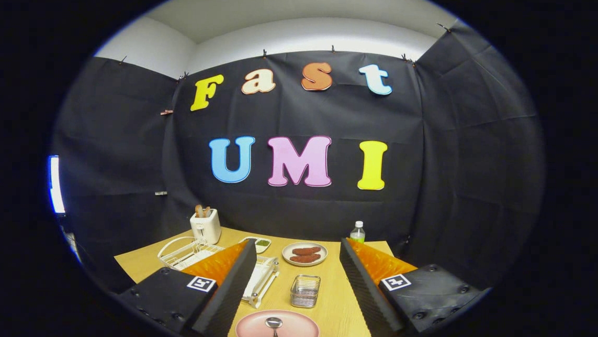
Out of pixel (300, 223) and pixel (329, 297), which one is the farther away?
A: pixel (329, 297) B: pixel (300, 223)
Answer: B: pixel (300, 223)
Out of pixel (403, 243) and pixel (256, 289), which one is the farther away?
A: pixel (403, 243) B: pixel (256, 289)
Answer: A: pixel (403, 243)
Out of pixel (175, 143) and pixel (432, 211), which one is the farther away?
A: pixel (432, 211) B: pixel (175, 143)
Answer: B: pixel (175, 143)
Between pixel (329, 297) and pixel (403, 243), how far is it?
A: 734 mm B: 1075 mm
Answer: A: 734 mm
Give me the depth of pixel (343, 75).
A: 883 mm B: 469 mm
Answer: A: 883 mm
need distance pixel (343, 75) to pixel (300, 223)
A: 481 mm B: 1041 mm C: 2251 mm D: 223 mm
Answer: B: 1041 mm
